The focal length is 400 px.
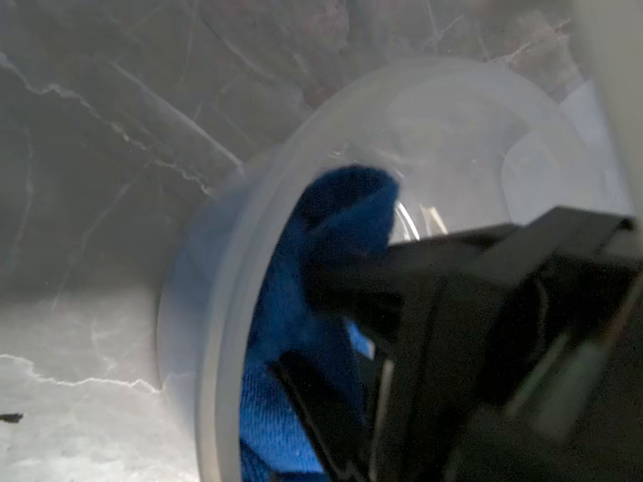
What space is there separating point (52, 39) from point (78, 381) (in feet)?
0.346

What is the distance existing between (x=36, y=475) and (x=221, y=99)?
0.466ft

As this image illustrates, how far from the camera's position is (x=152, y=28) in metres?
0.138

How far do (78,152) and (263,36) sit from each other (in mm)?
84

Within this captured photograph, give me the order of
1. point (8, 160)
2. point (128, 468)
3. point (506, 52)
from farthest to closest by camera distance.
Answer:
point (506, 52) > point (128, 468) > point (8, 160)

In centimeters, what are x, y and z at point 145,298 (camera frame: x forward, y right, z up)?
(13.5, -6.5, -2.0)

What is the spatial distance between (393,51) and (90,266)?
0.164 metres

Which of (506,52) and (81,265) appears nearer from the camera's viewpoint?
(81,265)

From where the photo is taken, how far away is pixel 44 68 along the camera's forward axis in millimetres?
117

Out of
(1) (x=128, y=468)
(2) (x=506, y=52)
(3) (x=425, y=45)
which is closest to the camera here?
(1) (x=128, y=468)

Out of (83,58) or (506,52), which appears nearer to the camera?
(83,58)

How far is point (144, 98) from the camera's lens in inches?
5.35

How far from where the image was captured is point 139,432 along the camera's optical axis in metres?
0.134

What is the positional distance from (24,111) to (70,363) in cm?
7.8

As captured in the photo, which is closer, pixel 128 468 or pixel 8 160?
pixel 8 160

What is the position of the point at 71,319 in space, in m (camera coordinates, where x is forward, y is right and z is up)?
(0.121, -0.085, -0.025)

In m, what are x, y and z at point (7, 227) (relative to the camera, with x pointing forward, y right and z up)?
(0.110, -0.098, 0.004)

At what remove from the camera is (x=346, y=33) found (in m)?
0.188

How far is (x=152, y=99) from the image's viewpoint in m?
0.137

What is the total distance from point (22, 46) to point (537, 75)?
0.879ft

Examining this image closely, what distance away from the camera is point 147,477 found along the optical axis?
13.5 centimetres

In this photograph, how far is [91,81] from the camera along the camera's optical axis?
0.412ft

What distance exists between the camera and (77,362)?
0.121 meters
